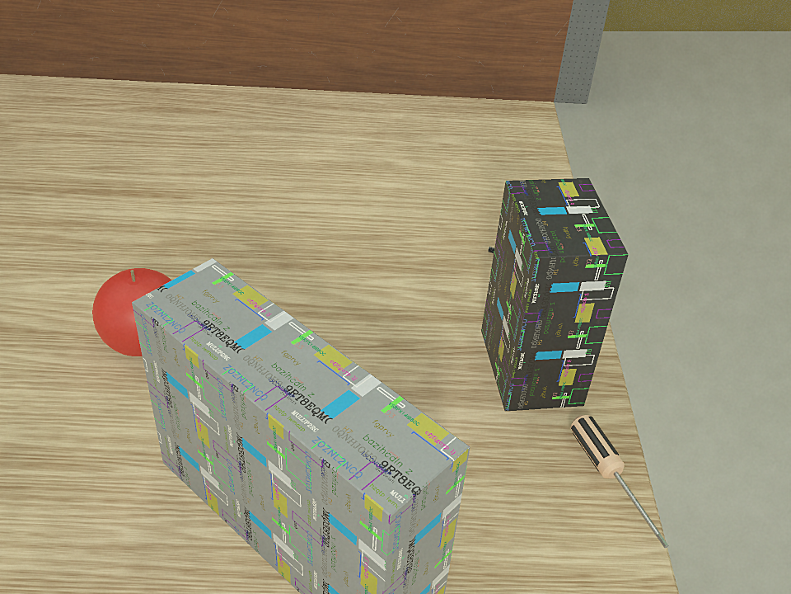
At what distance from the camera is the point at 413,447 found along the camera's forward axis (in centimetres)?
47.0

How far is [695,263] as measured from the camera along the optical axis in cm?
218.0

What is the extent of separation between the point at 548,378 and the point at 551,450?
5.5cm

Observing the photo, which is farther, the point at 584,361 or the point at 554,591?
the point at 584,361

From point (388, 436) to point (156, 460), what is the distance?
0.821 feet

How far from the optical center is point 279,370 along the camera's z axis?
507 millimetres

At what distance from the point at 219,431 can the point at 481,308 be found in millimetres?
321

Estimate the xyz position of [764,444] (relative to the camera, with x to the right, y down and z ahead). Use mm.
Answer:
(733, 292, 1759)

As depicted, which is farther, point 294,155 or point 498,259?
point 294,155

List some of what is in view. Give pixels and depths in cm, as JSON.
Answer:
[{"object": "box", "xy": [297, 441], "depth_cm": 47.1}]

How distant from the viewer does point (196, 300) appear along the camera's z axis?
1.792 ft

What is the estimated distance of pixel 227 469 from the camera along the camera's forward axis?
1.849ft

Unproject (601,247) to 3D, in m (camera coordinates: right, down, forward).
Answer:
(0.142, -0.034, 0.611)

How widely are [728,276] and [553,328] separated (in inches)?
65.14

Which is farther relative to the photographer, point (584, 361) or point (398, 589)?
point (584, 361)

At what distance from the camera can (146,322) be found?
0.54 meters

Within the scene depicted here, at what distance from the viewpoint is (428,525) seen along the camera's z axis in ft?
1.59

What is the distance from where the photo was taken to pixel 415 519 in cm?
46.6
